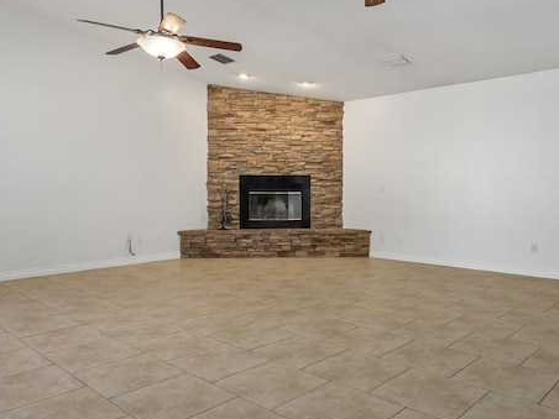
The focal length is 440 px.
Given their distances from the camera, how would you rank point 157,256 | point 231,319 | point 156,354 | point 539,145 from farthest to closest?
point 157,256 → point 539,145 → point 231,319 → point 156,354

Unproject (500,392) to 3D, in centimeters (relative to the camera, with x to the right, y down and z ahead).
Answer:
(123, 102, 243)

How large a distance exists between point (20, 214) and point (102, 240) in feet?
3.52

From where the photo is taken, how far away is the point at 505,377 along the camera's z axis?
2.62 meters

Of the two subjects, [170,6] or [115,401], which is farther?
[170,6]

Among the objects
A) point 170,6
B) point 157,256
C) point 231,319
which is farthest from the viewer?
point 157,256

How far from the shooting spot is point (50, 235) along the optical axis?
5837mm

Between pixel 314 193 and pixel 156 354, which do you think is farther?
pixel 314 193

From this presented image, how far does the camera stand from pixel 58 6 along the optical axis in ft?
17.2

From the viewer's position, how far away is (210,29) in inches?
196

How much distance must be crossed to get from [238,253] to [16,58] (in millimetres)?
3980

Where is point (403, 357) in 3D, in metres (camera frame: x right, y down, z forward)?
(0.84, 0.99, 2.95)

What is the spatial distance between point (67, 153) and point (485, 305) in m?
5.33

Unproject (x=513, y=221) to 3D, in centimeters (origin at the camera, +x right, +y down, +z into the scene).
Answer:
(315, 17, 578)

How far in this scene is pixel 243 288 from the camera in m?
5.04

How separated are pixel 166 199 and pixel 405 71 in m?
4.04

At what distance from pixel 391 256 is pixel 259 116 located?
322 cm

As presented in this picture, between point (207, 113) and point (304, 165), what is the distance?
187 cm

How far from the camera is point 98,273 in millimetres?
5910

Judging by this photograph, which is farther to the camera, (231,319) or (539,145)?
(539,145)

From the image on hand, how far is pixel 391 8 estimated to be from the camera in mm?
3961

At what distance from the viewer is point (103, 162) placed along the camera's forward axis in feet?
20.6

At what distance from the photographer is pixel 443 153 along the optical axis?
21.3ft
